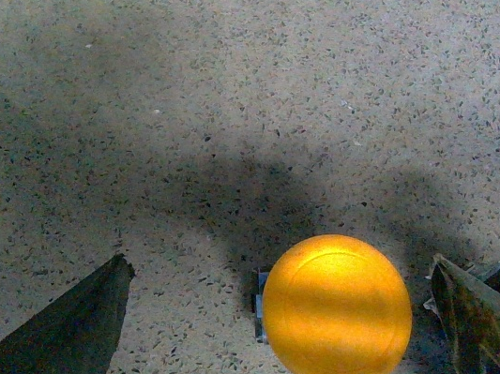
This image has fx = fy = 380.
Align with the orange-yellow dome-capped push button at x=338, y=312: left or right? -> I'm going with right.
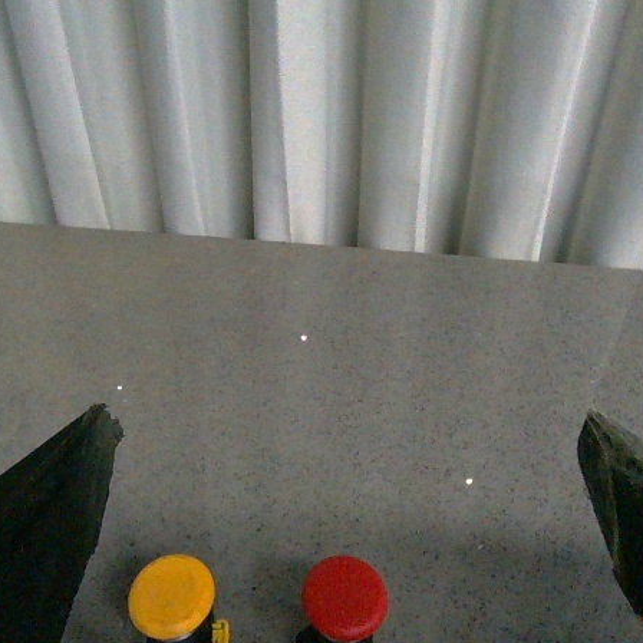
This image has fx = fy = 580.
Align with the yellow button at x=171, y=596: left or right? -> I'm going with left.
